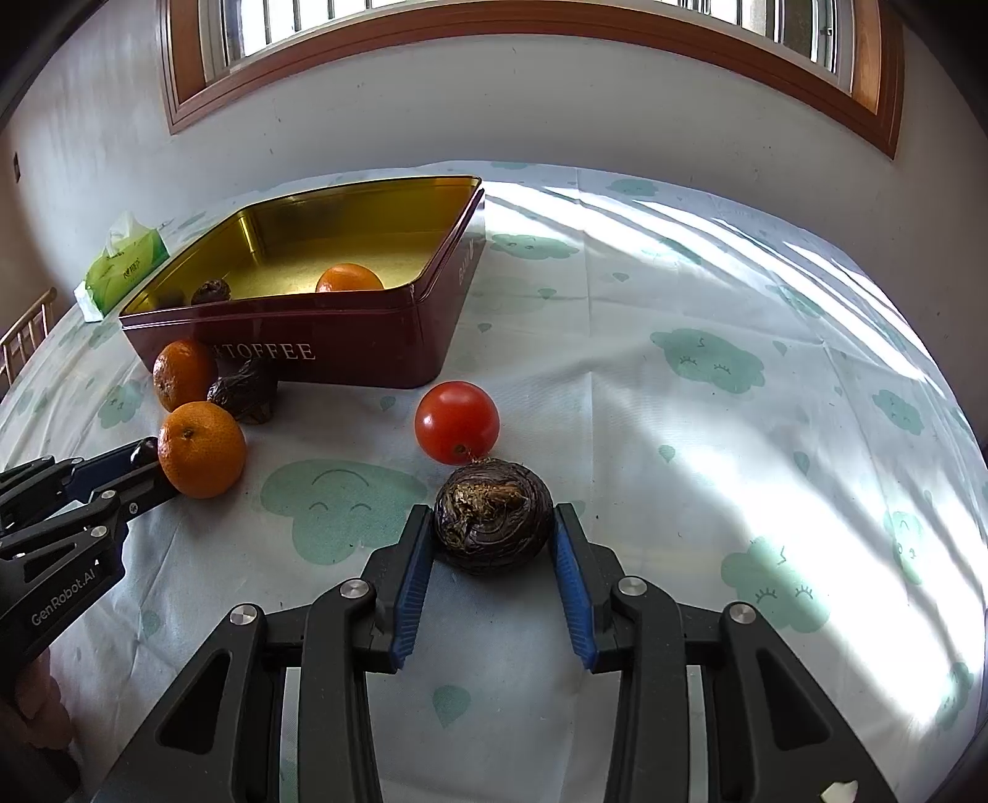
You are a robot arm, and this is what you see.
1. How wide does the hand have to open to take the wrinkled brown fruit (inches)?
1.5 inches
2. Distance between the red tomato at [456, 421] and the wrinkled brown fruit at [491, 523] please
Give it in inches.
1.5 inches
